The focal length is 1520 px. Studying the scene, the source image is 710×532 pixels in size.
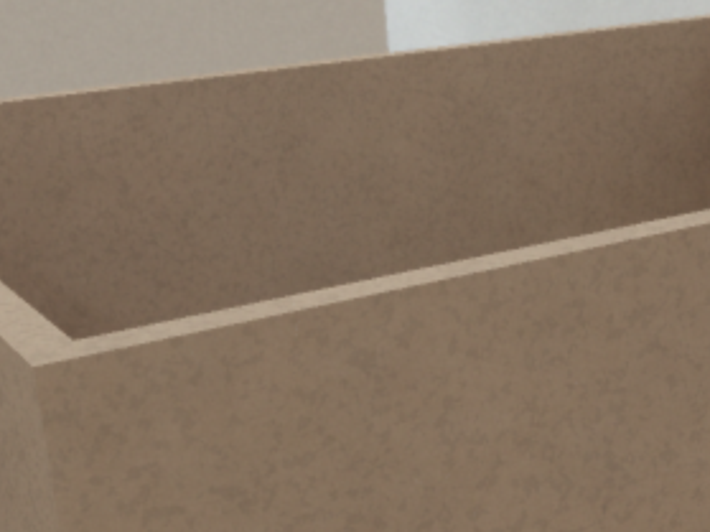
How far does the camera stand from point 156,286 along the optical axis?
23.14 inches

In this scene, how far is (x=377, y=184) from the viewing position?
2.033ft

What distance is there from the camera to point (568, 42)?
64.6 cm

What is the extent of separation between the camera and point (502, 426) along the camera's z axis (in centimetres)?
31.4

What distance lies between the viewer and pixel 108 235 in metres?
0.576

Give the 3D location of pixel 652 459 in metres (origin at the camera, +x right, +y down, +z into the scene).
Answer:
(0.066, 0.043, 0.334)

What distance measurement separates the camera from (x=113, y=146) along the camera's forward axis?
0.570 meters

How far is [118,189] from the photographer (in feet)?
1.883

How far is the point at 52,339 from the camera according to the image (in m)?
0.282

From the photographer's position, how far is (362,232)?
62.1 centimetres
